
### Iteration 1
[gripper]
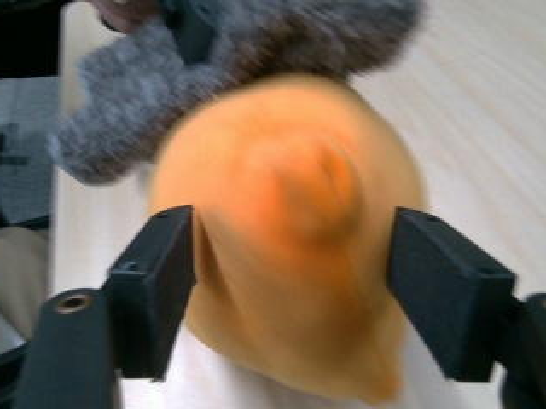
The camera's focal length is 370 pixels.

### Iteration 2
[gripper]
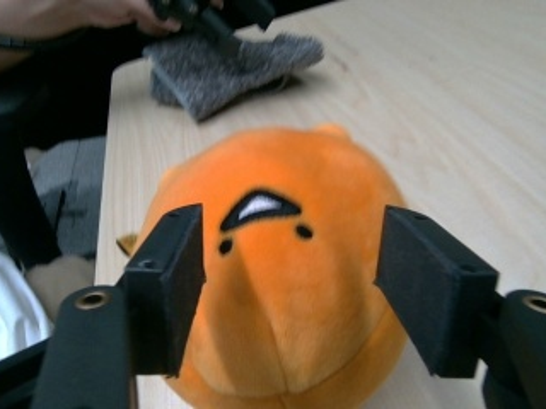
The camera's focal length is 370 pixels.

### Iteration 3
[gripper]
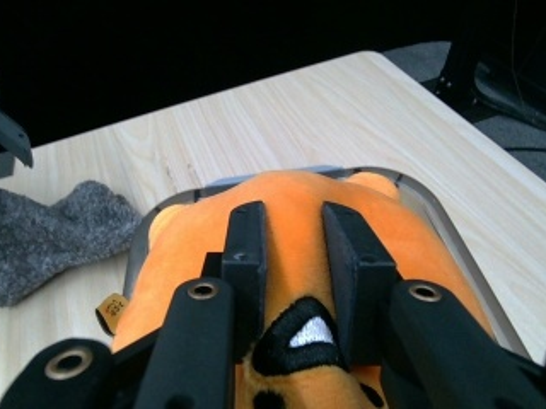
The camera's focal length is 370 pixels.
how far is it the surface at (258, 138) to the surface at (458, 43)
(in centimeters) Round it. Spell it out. one hundred twenty-nine centimetres
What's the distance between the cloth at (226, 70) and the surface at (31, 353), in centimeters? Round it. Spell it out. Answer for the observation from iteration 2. thirty-four centimetres
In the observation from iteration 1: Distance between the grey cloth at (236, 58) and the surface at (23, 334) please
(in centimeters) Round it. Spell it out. twenty-eight centimetres
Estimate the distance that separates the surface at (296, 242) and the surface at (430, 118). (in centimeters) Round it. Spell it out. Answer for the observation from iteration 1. twenty-four centimetres
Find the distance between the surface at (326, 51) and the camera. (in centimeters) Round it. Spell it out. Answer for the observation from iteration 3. one hundred twenty-two centimetres
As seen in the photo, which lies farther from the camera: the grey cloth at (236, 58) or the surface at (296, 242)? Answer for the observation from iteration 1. the grey cloth at (236, 58)
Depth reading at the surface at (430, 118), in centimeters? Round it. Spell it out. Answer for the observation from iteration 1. twenty-eight centimetres
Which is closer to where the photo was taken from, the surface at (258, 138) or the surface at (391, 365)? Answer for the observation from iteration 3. the surface at (391, 365)
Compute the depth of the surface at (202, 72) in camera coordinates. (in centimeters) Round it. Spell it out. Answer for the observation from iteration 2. thirty-six centimetres
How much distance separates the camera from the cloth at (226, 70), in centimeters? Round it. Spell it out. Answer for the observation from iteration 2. thirty-six centimetres
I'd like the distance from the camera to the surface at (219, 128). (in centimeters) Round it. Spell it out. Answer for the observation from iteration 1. twelve centimetres
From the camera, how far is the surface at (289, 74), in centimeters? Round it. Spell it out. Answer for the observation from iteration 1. twelve centimetres
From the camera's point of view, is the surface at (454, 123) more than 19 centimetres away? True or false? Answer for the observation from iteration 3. true
